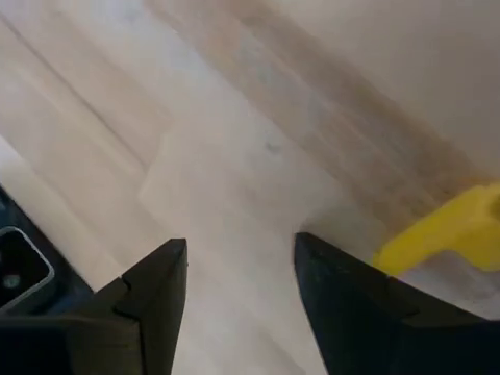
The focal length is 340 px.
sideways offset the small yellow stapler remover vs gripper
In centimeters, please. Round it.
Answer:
right: 4
